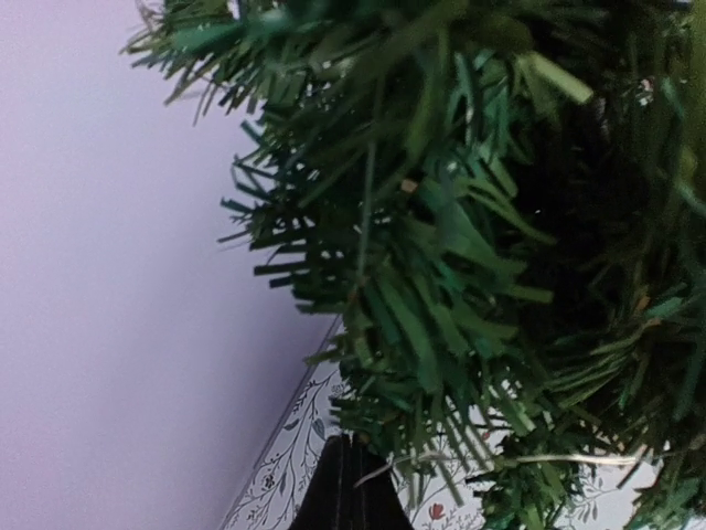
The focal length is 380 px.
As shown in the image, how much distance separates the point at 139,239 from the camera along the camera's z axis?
0.348 metres

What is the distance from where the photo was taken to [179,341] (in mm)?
378

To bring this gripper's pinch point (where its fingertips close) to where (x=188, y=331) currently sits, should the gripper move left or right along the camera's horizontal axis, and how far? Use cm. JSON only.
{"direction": "left", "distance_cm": 17.9}

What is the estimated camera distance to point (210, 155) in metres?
0.397

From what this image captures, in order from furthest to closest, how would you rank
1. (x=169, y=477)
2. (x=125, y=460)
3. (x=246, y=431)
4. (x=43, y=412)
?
(x=246, y=431)
(x=169, y=477)
(x=125, y=460)
(x=43, y=412)

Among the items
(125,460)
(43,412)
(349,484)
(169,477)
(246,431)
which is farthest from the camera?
(246,431)

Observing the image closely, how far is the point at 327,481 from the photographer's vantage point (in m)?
0.069

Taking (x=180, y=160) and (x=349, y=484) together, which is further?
(x=180, y=160)

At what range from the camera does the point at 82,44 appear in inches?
11.01

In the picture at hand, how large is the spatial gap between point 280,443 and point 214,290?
0.661 ft

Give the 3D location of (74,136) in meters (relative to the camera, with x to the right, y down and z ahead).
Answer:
(-0.273, -0.122, 0.290)

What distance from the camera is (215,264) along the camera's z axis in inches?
16.08

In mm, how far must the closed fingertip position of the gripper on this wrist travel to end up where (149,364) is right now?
343

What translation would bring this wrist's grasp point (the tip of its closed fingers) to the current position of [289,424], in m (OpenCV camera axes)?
(-0.074, 0.151, 0.337)

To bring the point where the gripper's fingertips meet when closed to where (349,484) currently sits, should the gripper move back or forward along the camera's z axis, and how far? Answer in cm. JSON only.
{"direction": "back", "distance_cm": 2.3}

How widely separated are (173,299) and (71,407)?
0.545 feet

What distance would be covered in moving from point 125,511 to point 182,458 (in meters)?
0.103

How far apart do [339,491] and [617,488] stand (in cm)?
26.8

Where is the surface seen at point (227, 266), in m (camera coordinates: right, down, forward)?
(-0.141, 0.008, 0.419)

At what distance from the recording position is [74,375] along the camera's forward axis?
0.296 m

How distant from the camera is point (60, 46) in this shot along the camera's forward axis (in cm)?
26.3

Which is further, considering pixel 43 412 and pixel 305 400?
pixel 305 400

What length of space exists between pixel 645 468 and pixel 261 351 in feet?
1.387

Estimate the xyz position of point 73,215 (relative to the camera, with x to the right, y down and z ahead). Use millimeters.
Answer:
(-269, -43, 297)

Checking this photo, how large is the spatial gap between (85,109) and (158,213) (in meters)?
0.138

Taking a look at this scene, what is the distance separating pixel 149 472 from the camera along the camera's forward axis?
0.344 m
